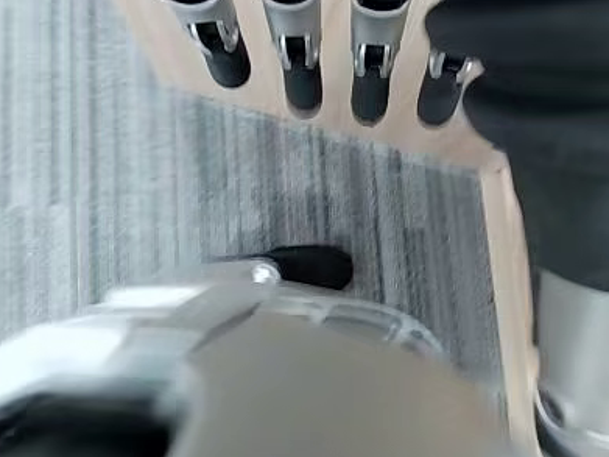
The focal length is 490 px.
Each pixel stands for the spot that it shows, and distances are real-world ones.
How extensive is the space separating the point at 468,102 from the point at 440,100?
98mm

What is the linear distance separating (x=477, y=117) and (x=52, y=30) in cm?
69.1

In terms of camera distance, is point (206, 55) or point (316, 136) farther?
point (316, 136)

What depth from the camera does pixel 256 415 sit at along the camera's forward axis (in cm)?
16.5

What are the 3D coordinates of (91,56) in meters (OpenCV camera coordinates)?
(-0.262, -0.212, 0.625)

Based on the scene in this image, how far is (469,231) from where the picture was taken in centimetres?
61.7

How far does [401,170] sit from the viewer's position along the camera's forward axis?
0.622m

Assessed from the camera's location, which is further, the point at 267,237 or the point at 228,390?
the point at 267,237

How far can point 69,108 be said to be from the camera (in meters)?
0.615

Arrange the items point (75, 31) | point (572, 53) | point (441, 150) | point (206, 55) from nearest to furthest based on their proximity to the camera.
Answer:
point (572, 53)
point (206, 55)
point (441, 150)
point (75, 31)

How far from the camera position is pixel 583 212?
0.194 ft

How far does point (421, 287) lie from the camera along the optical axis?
1.985 ft

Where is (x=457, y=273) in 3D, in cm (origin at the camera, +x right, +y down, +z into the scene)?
(19.6, 5.8, 61.0)

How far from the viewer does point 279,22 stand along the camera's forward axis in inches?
5.89

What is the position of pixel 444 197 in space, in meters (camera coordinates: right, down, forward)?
(0.183, -0.041, 0.621)

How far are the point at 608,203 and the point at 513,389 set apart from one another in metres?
0.586

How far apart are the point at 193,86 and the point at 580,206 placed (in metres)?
0.563

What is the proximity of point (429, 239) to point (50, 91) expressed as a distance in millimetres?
500

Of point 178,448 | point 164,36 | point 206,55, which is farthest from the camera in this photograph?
point 164,36

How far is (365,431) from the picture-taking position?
16.2cm

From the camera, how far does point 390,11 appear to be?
0.454 feet

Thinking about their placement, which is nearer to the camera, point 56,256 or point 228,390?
point 228,390

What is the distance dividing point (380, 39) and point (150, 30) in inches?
14.63
